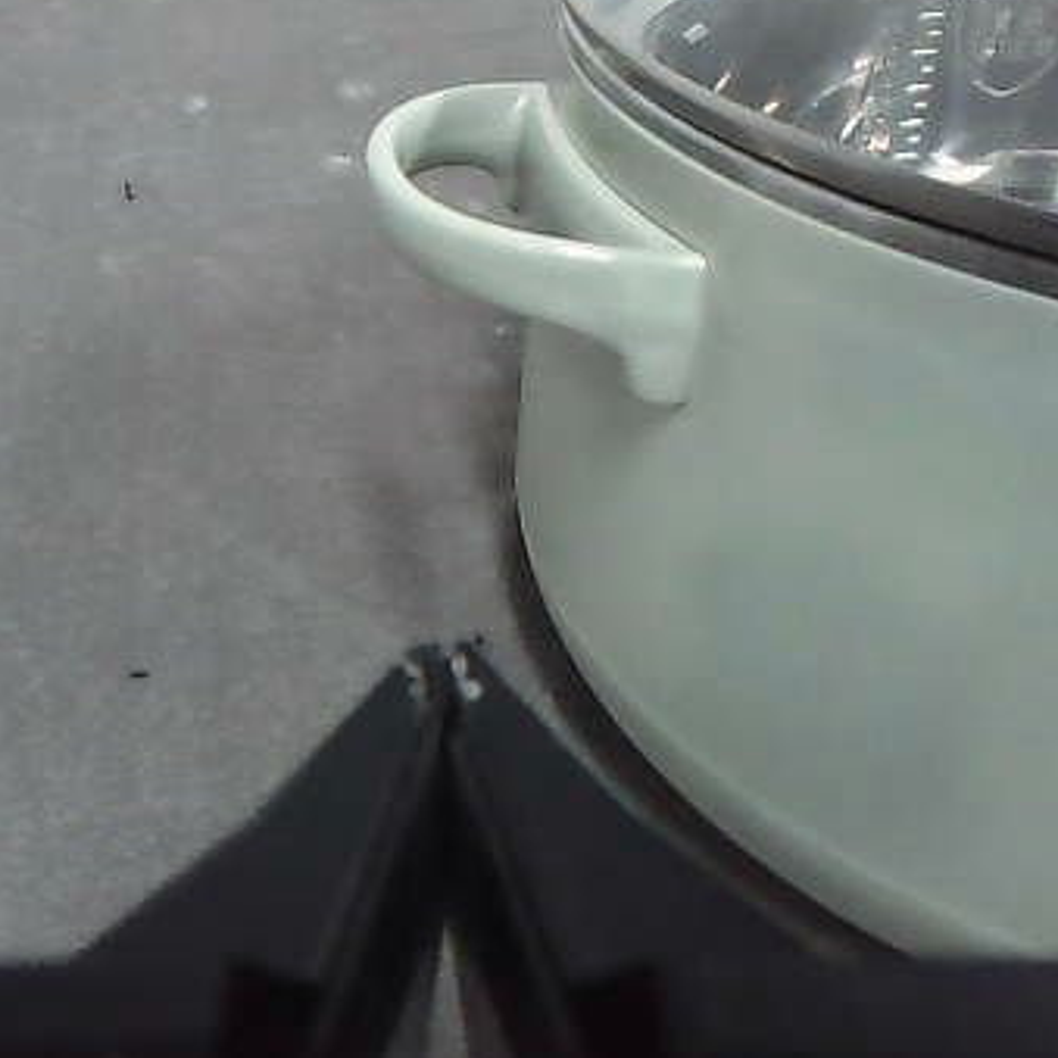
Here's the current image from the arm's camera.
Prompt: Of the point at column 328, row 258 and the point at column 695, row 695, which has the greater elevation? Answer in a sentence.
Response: The point at column 695, row 695 is higher.

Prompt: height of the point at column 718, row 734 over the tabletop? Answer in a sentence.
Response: It's 41 mm up.

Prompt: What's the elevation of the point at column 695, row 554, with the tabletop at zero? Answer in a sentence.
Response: Its height is 73 mm.

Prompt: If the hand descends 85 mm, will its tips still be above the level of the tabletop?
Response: yes

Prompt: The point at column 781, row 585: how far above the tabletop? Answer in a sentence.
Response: It's 77 mm up.

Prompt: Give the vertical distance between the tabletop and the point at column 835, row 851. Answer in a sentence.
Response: Its height is 32 mm.

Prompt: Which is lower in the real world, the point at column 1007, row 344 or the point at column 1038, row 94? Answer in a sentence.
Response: The point at column 1038, row 94 is lower.

